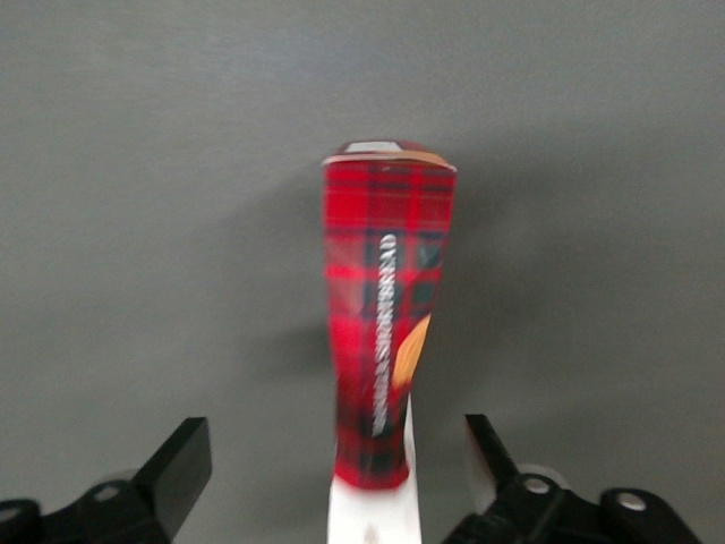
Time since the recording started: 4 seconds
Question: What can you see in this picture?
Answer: A slightly blurry red tartan package with white lettering and a white piece beneath it appears in front of a grey surface, with two black gripper fingers at the bottom corners.

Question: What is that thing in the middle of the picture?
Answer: It's a red plaid package that appears to be for shortbread.

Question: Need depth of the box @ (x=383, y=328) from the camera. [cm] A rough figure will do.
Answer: 15 cm

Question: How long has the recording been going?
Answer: 4 seconds

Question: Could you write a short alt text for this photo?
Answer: A red plaid shortbread package stands out against a plain grey background, with black gripper fingers below.

